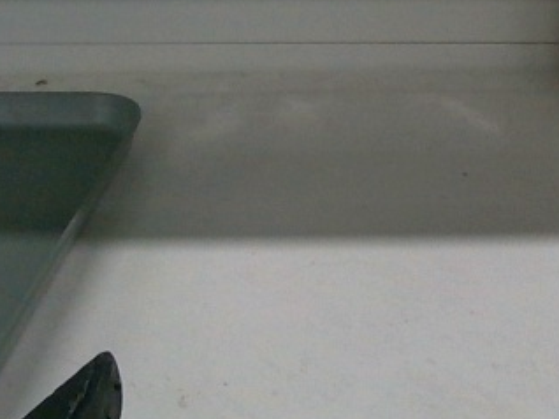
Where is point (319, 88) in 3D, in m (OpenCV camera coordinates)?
(0.026, -0.077, 0.449)

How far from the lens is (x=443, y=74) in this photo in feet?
1.519

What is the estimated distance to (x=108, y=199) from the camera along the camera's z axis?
332mm

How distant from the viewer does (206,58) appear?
1.582ft

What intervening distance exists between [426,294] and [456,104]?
0.192 metres

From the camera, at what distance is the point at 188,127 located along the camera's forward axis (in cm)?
40.3

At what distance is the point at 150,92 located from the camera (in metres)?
0.452

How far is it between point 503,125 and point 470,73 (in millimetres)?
85

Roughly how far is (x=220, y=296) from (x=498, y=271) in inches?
4.22

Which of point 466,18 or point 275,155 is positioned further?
point 466,18

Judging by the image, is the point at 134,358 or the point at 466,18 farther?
the point at 466,18

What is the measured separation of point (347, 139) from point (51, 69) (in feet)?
0.740

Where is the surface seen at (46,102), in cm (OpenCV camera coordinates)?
(-12.7, -5.8, 39.7)

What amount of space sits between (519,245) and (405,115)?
0.470 feet

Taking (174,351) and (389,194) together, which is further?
(389,194)

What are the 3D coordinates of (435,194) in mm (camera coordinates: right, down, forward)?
(73, -7, 326)

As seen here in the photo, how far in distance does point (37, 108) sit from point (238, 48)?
14.2 centimetres

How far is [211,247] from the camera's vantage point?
292 mm

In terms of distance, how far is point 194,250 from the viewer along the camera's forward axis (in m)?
0.290

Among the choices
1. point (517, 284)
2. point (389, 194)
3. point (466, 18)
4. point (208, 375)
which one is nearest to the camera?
point (208, 375)

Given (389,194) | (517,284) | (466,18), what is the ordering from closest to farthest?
(517,284), (389,194), (466,18)

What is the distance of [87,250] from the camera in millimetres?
292

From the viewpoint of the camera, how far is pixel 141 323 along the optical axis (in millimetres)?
249
